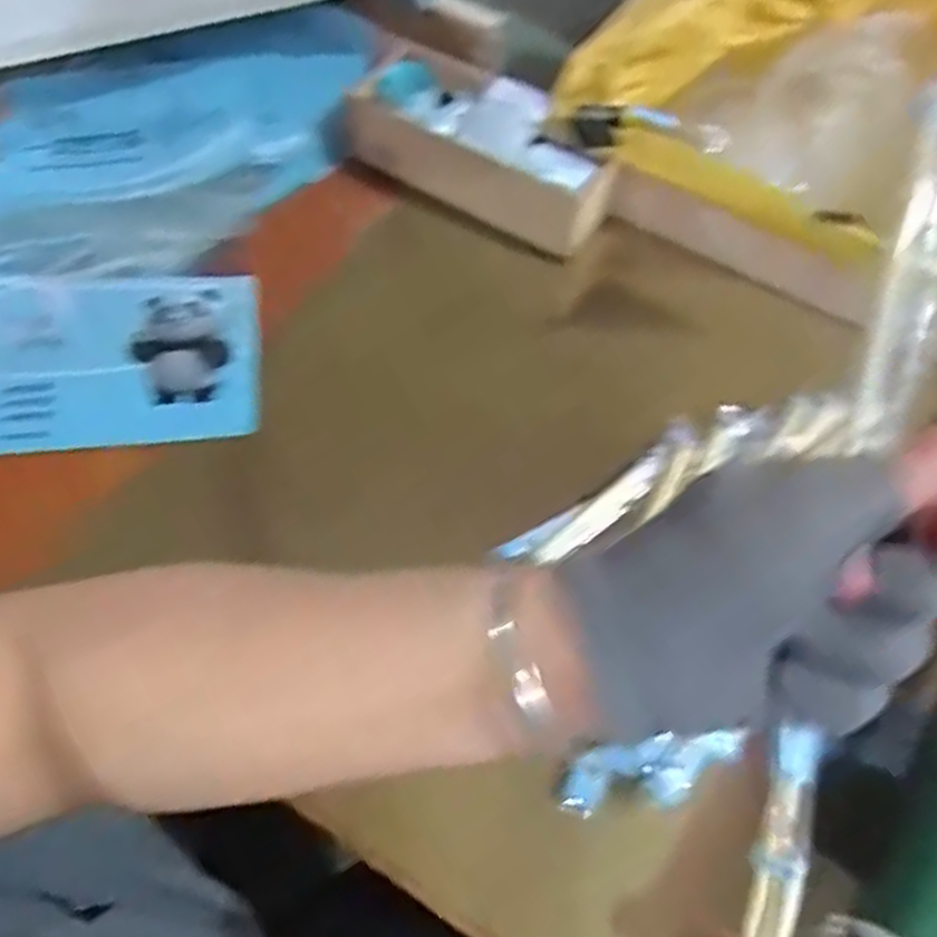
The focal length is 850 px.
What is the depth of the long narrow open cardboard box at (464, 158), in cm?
67.7
